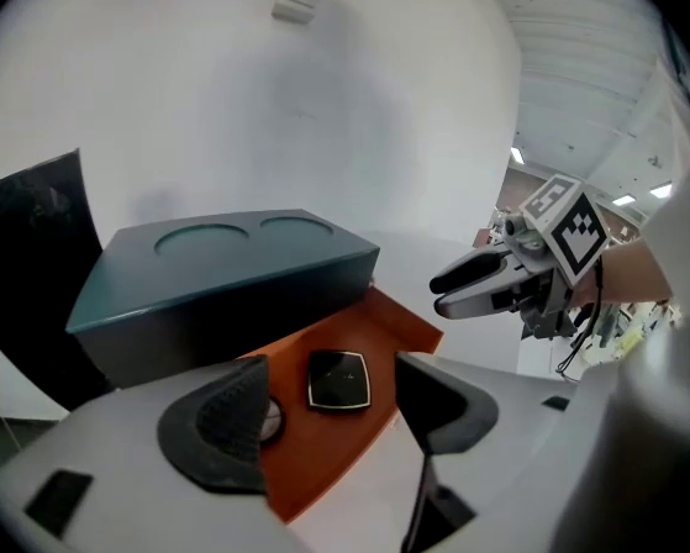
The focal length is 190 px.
[request] Estimate how far from the lens pixel (207, 267) is. Roughly is fine. Tell me briefly.
[reply] I'd estimate 10 centimetres.
[request] Estimate how far from the lens pixel (490, 261) is. Roughly is fine. Tell me briefly.
[reply] I'd estimate 20 centimetres.
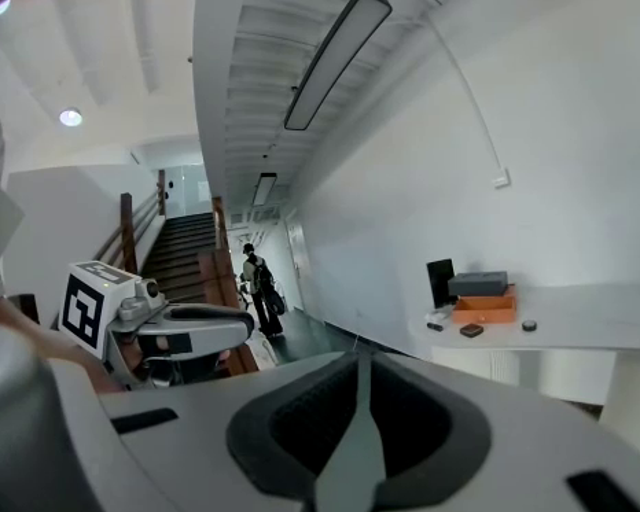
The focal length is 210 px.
[request] Estimate how far from the lens pixel (419, 131) is. Roughly is fine. Tell me briefly.
[reply] I'd estimate 114 centimetres.
[request] Estimate how far from the lens pixel (376, 99) is. Roughly is fine. Tell me briefly.
[reply] I'd estimate 141 centimetres.
